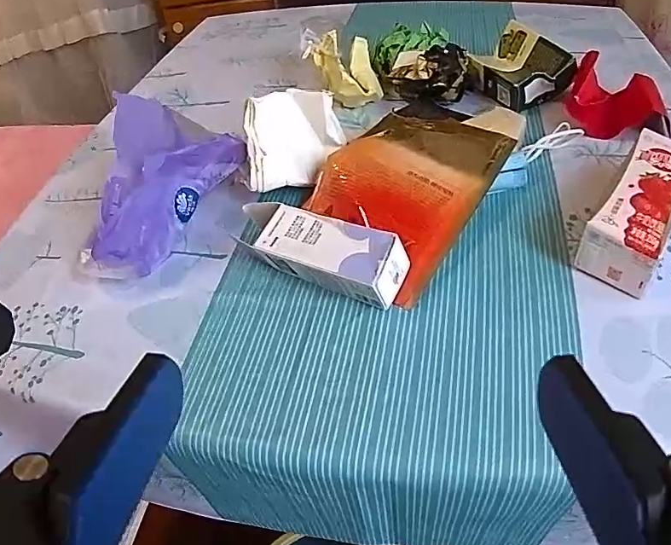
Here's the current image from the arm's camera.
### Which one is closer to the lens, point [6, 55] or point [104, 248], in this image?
point [104, 248]

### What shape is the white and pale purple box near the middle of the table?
It is a long rectangular box.

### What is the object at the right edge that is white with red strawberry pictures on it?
A drink carton

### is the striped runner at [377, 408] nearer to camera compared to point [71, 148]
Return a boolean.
true

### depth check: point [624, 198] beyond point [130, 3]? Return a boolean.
false

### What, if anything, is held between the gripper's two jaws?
The gripper isn't holding anything; its jaws are open and empty.

